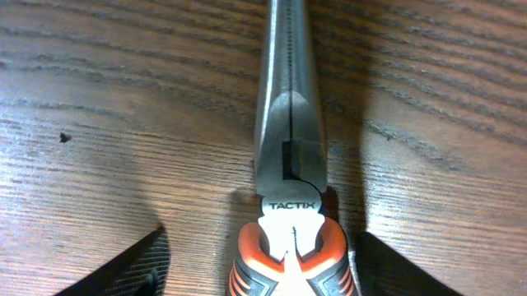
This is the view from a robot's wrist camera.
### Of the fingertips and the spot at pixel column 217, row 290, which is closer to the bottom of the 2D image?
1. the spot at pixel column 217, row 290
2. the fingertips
1

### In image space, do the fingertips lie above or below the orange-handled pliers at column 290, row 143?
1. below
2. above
1

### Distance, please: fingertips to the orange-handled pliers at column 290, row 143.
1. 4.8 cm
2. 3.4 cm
1

